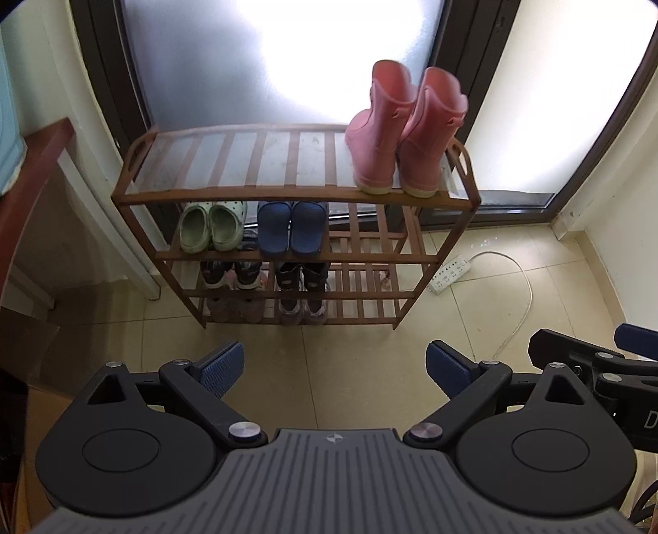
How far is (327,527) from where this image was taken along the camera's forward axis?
36 millimetres

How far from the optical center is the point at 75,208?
572 mm

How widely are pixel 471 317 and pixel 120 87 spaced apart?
138.8cm

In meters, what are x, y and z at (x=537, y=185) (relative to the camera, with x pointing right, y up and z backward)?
(0.937, 0.401, -1.195)

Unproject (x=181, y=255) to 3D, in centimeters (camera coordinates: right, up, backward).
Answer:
(-36.7, 3.6, -66.0)

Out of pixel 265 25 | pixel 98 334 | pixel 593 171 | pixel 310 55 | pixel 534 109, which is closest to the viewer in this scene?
pixel 265 25

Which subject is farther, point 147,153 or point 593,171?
point 593,171

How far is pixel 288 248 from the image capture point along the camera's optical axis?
0.69 m

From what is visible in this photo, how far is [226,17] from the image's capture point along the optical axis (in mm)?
480

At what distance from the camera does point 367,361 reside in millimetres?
1025

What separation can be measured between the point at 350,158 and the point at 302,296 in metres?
0.42

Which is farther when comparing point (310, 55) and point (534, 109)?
point (534, 109)

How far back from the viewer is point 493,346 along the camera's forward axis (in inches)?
42.69

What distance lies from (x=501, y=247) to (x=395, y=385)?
2.769 ft

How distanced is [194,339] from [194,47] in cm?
92.1

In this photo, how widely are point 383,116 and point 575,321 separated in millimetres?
1412

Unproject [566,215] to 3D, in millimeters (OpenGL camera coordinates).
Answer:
(1243, 301, -1328)

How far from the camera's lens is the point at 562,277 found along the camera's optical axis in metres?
1.28

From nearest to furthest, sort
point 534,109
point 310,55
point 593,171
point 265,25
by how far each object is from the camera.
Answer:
1. point 265,25
2. point 310,55
3. point 534,109
4. point 593,171

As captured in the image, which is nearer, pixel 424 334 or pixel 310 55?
pixel 310 55

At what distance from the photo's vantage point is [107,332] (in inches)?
37.96

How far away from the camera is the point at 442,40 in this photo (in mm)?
582

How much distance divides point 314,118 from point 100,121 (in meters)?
0.60
